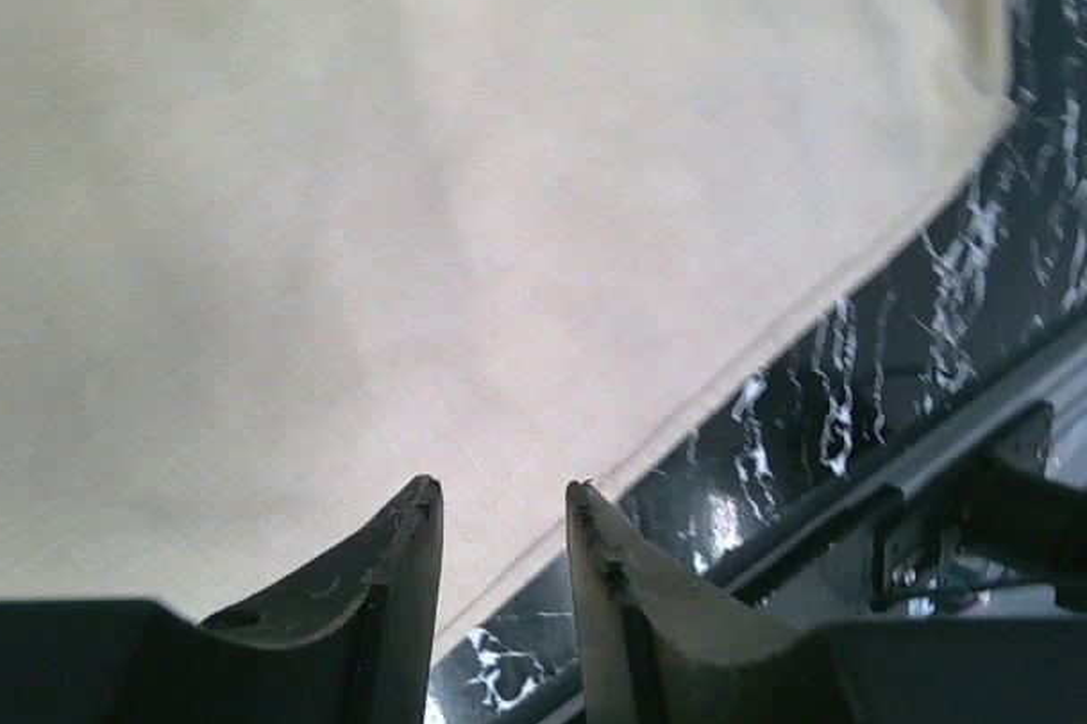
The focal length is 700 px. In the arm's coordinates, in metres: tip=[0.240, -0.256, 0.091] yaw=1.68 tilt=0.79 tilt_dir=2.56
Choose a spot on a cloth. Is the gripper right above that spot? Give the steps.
Cloth: pixel (303, 240)
Going straight down, the gripper lands at: (365, 404)
Offset right in the image ≈ -0.017 m
Offset up in the image ≈ 0.050 m
Image right, in the arm's axes = (cos(yaw), sin(yaw)) = (cos(1.68), sin(1.68)) = (-0.109, 0.994)
Image up, in the arm's axes = (-sin(yaw), cos(yaw)) = (-0.994, -0.109)
Move = offset right × image right + offset up × image up = -0.017 × (-0.109, 0.994) + 0.050 × (-0.994, -0.109) = (-0.048, -0.022) m
Goal = tip + move = (0.240, -0.256) + (-0.048, -0.022) = (0.192, -0.278) m
Length of the move = √((-0.048)² + (-0.022)²) = 0.053 m
Lined up (within 0.02 m)? 0.053 ≥ 0.02, so no
